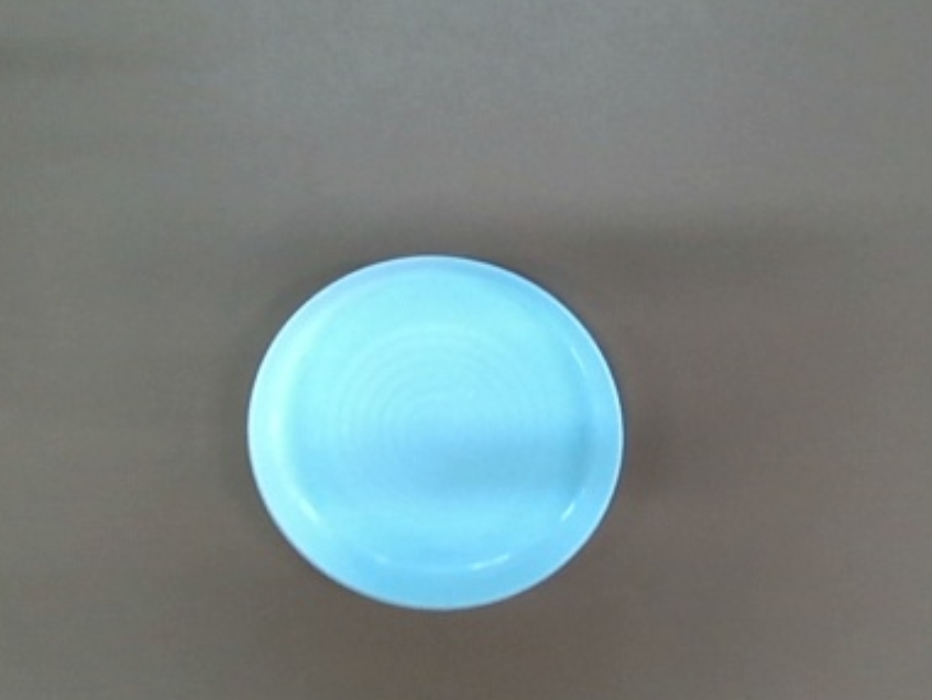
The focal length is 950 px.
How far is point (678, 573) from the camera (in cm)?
51.2
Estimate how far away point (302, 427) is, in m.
0.481
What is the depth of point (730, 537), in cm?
50.5
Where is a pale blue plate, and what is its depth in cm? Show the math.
Pixel: (434, 412)
Opposite edges: (248, 431), (622, 431)
Size in the image = 622 - 248 = 374 px
Actual size: about 18.8 cm
Distance from the camera = focal length * actual size / size in the image = 950 * 18.8 / 374 = 47.8 cm
